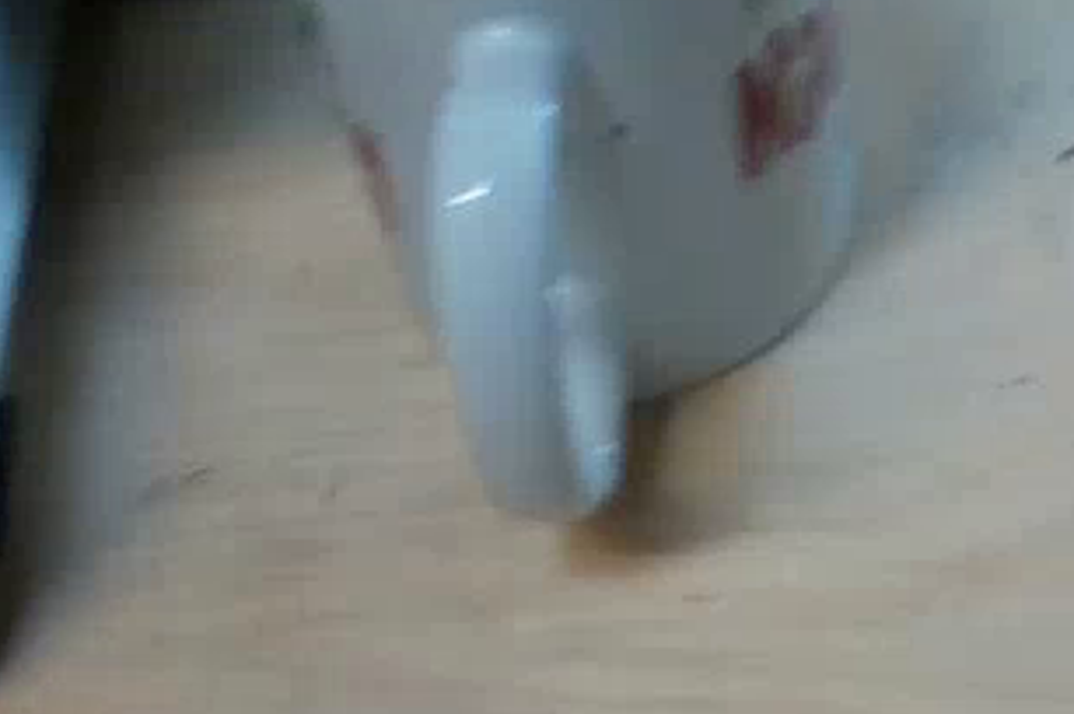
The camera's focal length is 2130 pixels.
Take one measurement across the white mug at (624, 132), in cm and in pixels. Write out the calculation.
Real size ≈ 7.9 cm
Endpoints: (366, 163), (852, 106)
Apparent size = sqrt((852 - 366)^2 + (163 - 106)^2) = 489 px
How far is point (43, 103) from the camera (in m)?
0.39
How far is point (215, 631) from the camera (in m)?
0.35
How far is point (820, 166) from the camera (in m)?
0.34
